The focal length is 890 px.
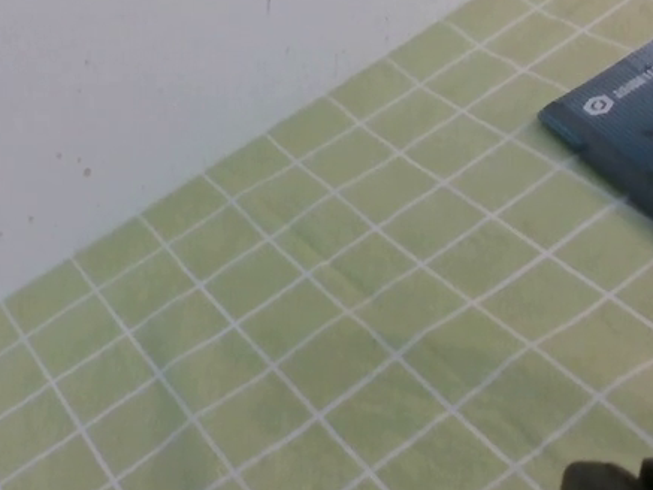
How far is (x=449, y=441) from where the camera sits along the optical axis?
16.20 inches

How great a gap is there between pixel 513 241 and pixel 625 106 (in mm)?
109

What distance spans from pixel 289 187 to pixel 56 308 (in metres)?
0.163

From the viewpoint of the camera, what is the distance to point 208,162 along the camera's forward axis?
601 mm

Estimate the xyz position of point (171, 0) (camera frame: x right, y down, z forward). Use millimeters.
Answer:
(-91, -142, 527)

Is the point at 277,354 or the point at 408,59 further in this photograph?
the point at 408,59

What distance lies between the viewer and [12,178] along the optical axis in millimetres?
526

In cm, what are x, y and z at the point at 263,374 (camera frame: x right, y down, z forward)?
(-3.3, 6.8, 46.6)

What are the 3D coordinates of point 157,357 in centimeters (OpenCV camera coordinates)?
(-9.4, 6.3, 49.3)

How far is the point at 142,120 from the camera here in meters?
0.558

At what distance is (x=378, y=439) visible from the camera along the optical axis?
420 mm

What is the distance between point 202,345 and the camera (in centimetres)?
49.1

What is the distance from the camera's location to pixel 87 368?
501mm

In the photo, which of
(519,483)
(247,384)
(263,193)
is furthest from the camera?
(263,193)

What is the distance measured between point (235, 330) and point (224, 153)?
15.8 centimetres

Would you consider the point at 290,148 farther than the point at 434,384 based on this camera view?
Yes

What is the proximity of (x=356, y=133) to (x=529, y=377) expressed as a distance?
0.224 metres

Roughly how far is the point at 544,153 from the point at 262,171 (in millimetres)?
177

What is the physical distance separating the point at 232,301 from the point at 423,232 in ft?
0.379

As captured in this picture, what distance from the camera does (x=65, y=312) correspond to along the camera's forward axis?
0.537m

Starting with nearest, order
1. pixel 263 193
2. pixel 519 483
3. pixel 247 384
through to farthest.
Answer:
pixel 519 483 → pixel 247 384 → pixel 263 193

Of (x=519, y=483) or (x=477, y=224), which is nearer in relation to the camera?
(x=519, y=483)

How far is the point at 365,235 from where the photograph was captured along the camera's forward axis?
520mm
